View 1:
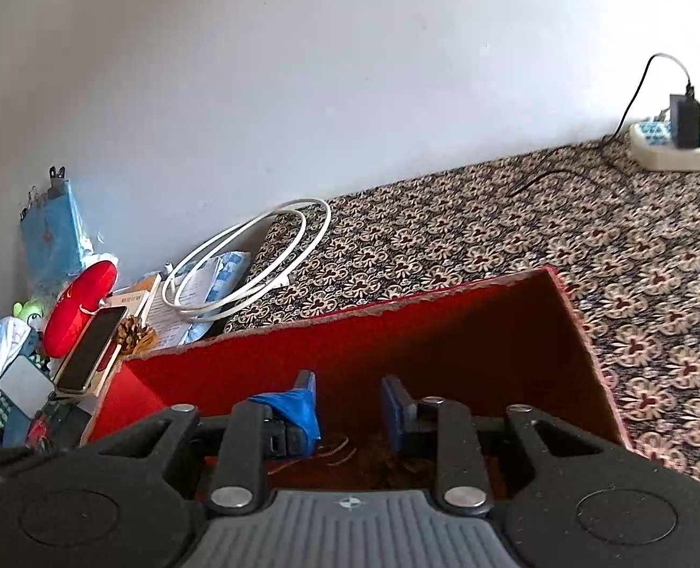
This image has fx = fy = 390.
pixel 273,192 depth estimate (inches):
24.3
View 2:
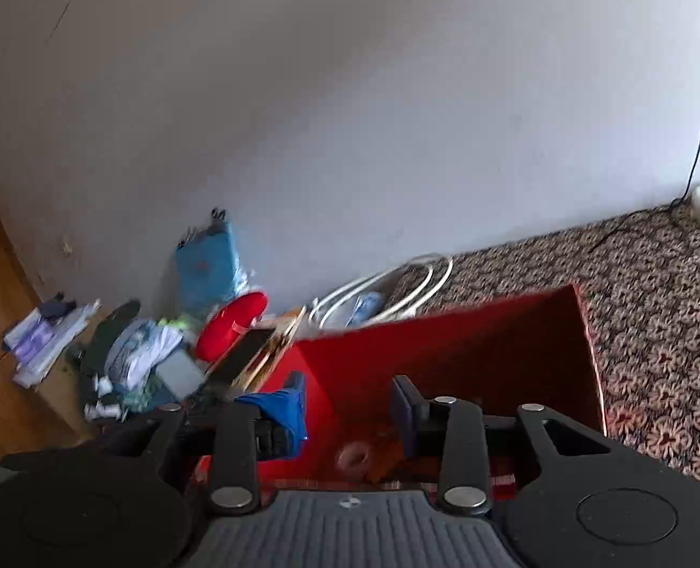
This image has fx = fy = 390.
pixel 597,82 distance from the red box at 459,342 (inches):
19.2
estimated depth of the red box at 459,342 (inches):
13.2
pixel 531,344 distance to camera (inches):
12.2
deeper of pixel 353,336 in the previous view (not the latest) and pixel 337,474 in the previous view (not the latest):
pixel 337,474 in the previous view (not the latest)
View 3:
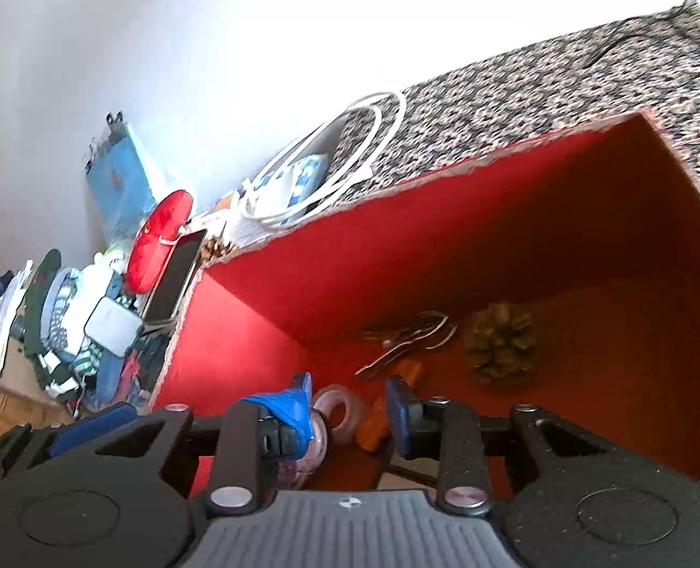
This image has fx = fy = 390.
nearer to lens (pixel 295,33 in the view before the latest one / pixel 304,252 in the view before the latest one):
pixel 295,33 in the view before the latest one
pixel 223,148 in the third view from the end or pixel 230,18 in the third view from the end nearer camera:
pixel 230,18 in the third view from the end
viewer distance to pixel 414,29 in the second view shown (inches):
21.8
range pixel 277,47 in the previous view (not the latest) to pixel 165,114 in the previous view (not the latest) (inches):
14.4
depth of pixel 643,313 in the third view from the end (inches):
10.2
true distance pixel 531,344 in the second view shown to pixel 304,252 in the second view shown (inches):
25.0
